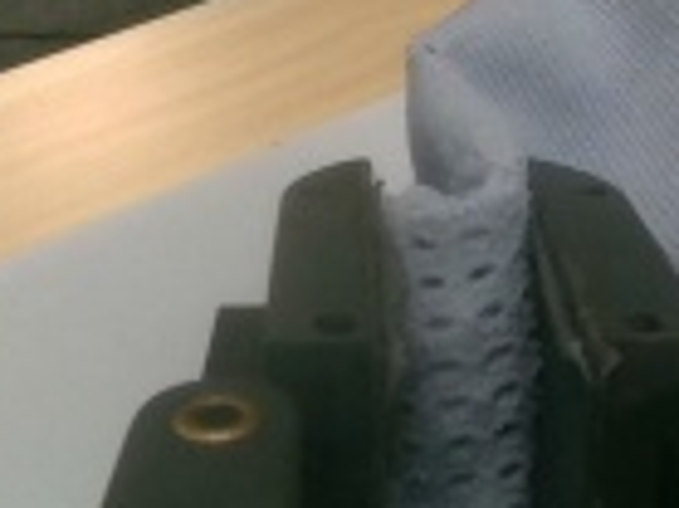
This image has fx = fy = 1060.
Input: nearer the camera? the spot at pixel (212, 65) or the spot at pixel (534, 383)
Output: The spot at pixel (534, 383)
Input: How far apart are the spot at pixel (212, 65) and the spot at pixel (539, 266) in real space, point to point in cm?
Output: 31.7 centimetres
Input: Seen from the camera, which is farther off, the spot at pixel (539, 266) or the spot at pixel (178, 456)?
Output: The spot at pixel (539, 266)
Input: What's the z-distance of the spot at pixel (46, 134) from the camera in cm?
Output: 36.6 centimetres
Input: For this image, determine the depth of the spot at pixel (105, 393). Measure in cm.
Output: 27.6 centimetres
